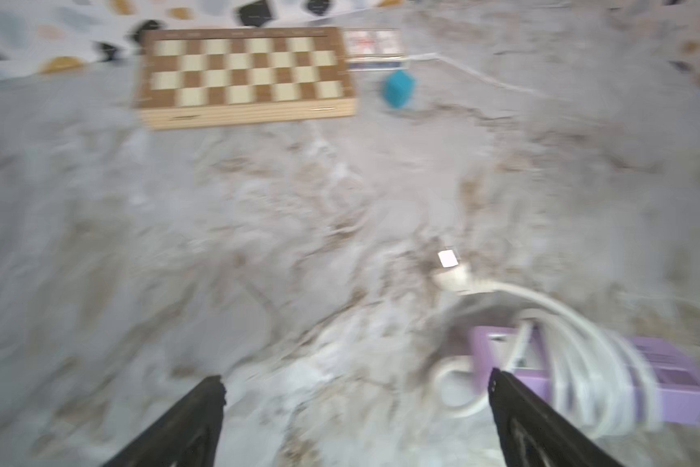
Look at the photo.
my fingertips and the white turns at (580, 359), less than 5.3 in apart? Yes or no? No
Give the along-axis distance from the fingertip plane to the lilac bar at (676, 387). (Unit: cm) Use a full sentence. Measured along the approach axis, the fingertips are short of the lilac bar at (676, 387) by 6.2 cm.
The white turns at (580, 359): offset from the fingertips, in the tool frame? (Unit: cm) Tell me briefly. It's 16.2 cm right, 7.9 cm down and 7.7 cm forward.
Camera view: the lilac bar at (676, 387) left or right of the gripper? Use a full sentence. Compared with the jaws, the lilac bar at (676, 387) is off to the right.
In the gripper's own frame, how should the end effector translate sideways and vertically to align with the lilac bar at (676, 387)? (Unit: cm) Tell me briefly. Shift 22.2 cm right and 8.8 cm down.
